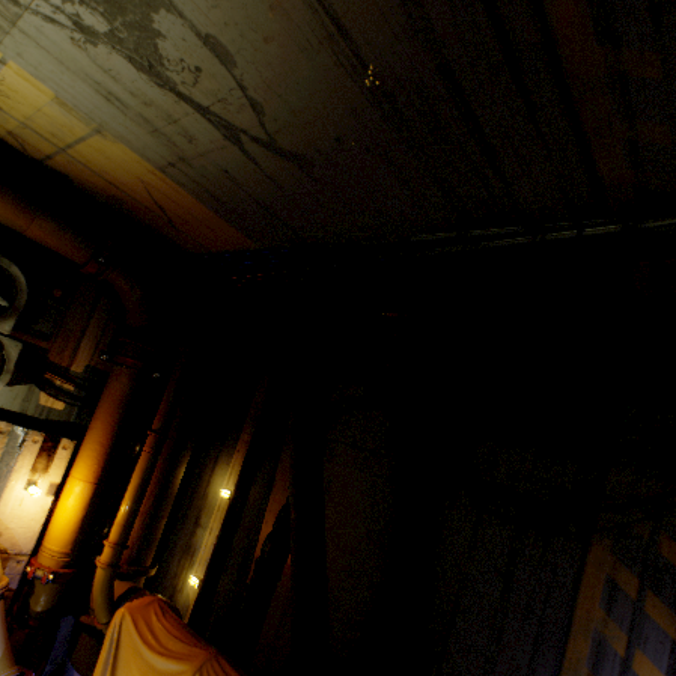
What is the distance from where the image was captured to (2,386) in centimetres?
526

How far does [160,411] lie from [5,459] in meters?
1.96

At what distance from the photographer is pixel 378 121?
349cm

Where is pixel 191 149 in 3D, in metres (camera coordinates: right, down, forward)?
(-1.39, -1.72, 4.49)

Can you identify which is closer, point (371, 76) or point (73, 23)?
point (371, 76)

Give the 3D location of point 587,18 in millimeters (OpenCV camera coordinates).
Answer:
(1134, -1467, 2499)

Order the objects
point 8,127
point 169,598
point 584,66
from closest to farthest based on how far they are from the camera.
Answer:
point 584,66 < point 8,127 < point 169,598

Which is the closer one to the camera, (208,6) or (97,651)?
(208,6)

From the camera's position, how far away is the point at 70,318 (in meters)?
6.39

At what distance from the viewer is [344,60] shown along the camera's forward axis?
3.09 m

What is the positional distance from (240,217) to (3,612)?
549 cm

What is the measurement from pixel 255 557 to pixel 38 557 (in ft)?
9.43

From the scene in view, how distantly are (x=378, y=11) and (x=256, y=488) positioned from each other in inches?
234

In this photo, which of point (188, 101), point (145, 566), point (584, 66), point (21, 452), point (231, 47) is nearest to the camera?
point (584, 66)

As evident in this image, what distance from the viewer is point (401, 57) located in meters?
2.96

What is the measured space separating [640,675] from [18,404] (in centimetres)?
716

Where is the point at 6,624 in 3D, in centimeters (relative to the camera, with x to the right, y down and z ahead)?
(-403, 347, 520)

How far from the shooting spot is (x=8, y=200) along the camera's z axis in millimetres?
5206

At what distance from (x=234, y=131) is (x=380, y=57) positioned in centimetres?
153

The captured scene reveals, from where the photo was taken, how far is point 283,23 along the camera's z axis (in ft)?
9.66

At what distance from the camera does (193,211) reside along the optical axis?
5.75 m

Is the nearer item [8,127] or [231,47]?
[231,47]

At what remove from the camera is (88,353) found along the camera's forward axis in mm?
6609
